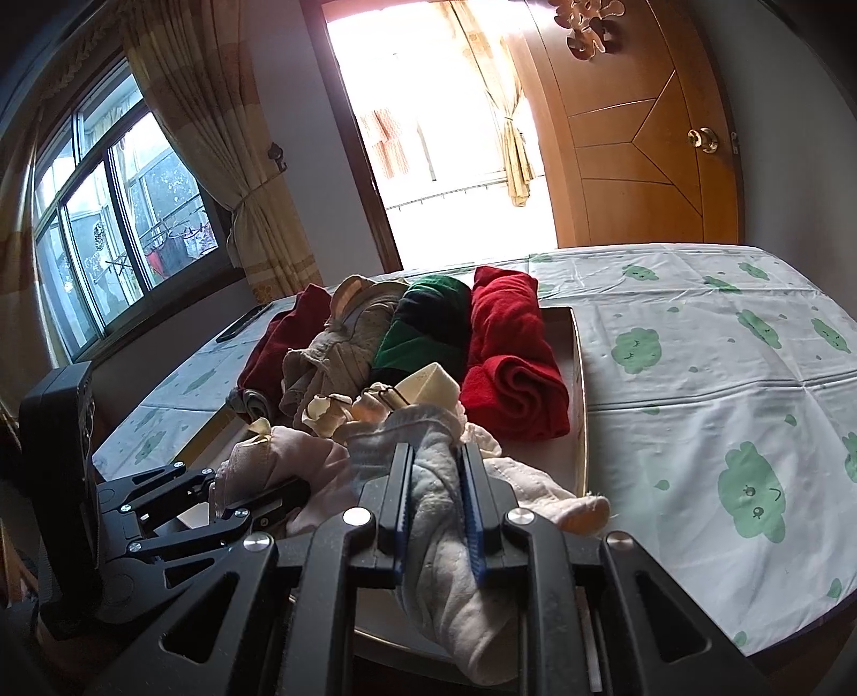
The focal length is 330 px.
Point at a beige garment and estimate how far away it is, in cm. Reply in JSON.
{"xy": [335, 363], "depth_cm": 22.7}
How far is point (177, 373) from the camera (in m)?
0.530
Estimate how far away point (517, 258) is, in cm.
49.6
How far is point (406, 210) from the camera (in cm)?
247.3
